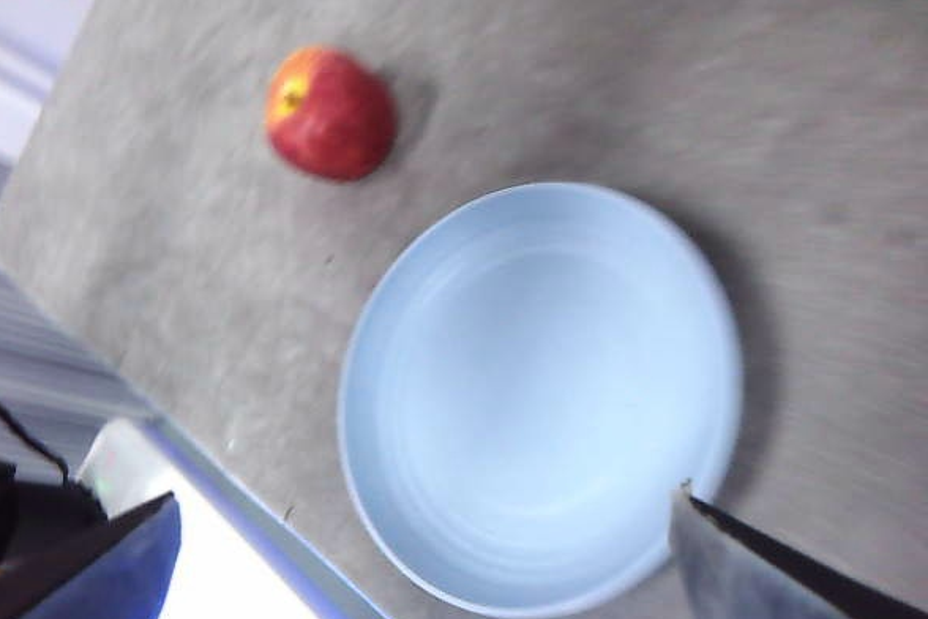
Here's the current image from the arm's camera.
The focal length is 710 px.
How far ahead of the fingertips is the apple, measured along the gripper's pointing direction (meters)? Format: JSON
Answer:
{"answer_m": 0.304}
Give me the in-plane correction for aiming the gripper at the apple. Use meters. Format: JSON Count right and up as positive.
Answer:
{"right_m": -0.057, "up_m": 0.067}
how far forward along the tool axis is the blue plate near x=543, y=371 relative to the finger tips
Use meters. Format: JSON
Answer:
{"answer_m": 0.200}
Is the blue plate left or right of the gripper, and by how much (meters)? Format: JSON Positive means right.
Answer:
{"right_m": 0.052}
